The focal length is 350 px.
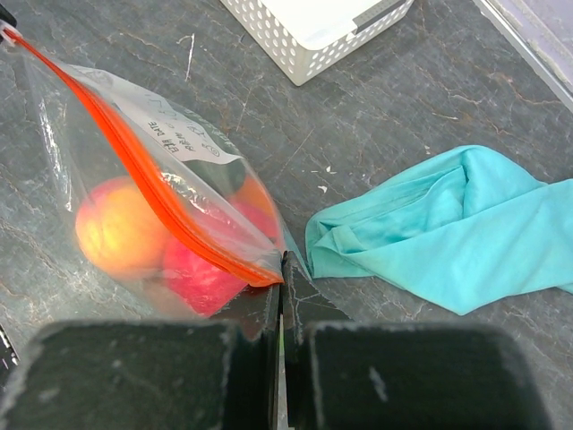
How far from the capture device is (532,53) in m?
0.482

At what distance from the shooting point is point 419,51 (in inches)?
18.21

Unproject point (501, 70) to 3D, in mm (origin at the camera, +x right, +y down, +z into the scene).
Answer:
(293, -198, 469)

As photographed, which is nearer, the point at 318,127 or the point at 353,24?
the point at 353,24

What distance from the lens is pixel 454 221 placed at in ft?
1.273

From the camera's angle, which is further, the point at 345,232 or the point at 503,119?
the point at 503,119

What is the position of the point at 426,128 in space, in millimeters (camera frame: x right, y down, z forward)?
(176, -110, 435)

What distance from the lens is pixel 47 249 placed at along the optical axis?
0.356 meters

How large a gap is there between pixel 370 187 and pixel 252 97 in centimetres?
17.8

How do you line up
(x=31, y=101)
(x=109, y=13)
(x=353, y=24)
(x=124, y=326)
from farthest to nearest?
(x=109, y=13), (x=31, y=101), (x=353, y=24), (x=124, y=326)

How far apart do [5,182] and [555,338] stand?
2.053 feet

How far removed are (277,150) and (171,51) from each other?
182 mm

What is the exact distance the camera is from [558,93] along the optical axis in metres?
0.470

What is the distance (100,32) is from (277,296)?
0.464 meters

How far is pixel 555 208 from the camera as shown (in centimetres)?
38.1

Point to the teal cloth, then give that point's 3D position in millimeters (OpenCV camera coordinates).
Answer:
(448, 224), at (171, 9, 368)

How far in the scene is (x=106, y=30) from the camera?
423 millimetres

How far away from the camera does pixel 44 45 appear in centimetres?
41.0
